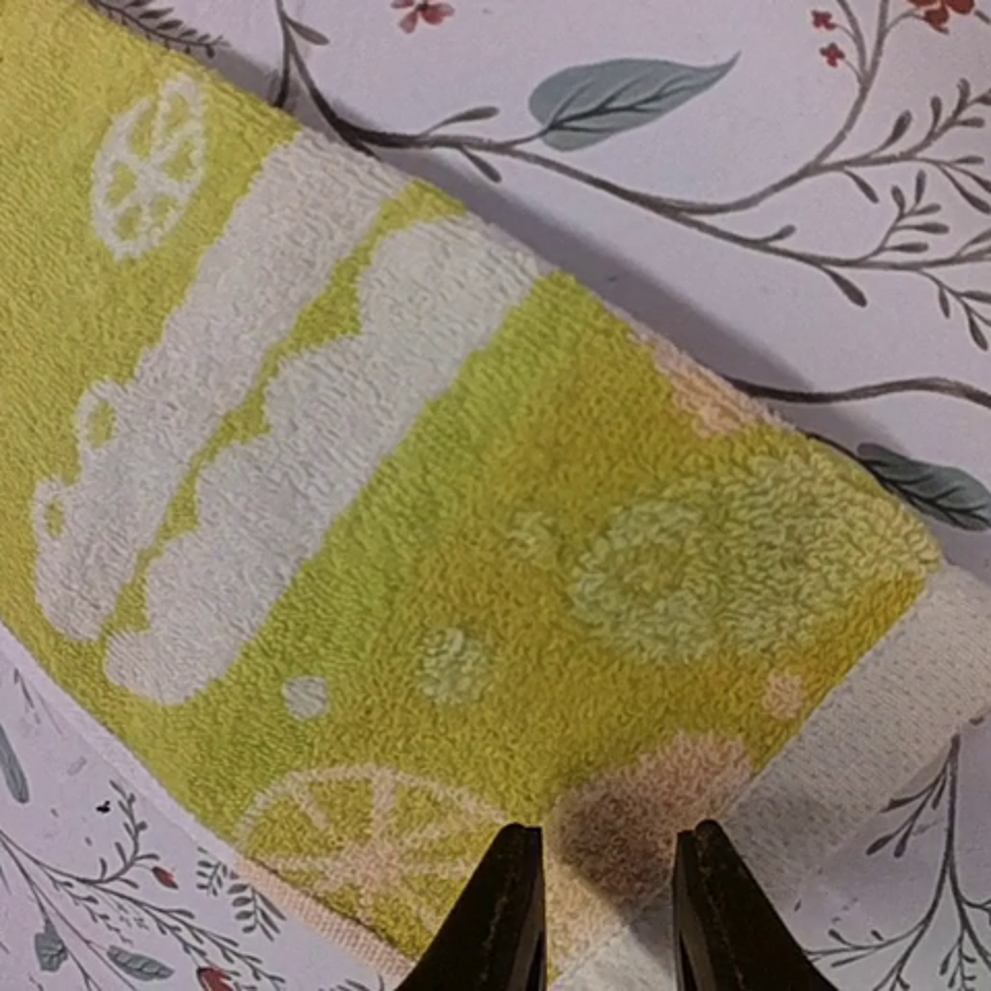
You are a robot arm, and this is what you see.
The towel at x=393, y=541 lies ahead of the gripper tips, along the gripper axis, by 2.4 cm.
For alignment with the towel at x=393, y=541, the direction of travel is left.
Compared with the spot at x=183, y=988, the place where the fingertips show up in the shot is higher.
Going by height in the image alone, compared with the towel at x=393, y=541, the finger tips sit lower.
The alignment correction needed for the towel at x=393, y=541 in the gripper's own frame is 3.1 cm to the left and 3.8 cm up.
